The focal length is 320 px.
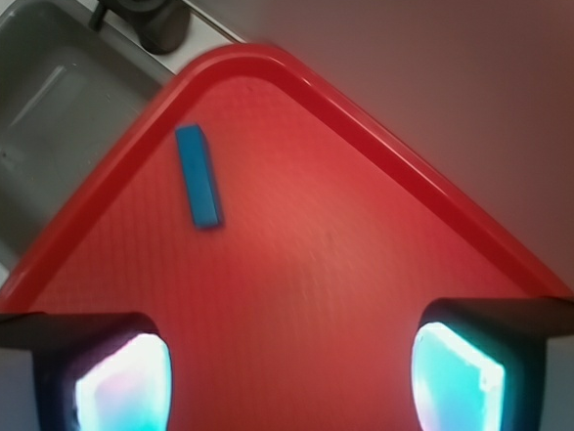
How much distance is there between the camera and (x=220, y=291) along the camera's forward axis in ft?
0.767

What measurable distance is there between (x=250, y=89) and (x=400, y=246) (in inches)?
6.66

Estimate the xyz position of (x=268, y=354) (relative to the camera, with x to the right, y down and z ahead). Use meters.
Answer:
(-0.014, 0.102, 0.234)

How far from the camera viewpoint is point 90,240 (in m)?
0.225

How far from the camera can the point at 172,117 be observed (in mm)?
238

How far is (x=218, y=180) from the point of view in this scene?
240 millimetres

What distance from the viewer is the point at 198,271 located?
9.17 inches

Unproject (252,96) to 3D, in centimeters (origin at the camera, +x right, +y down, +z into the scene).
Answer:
(-2.6, -9.2, 24.8)

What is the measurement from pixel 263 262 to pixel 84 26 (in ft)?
0.786

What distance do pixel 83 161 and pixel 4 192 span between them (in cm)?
6.8

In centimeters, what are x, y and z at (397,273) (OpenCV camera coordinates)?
(8.6, 4.5, 25.1)

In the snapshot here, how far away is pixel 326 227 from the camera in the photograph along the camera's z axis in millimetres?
247

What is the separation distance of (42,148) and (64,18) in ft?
0.369

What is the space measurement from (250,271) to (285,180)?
7.3 cm

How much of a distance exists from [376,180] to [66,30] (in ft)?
0.918

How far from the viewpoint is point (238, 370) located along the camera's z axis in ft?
0.758

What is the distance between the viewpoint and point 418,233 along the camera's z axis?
25.6cm

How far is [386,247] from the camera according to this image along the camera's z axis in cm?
25.1
